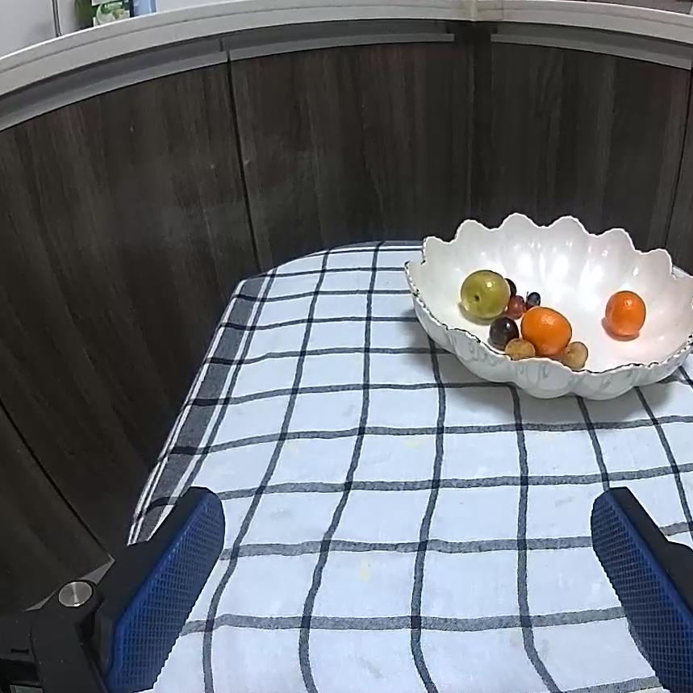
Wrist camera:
Would turning the camera right swing it toward or away from the green plum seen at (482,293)?
toward
To get the orange seen at (544,329) more centred, should the arm rotate the camera a bit right?
yes
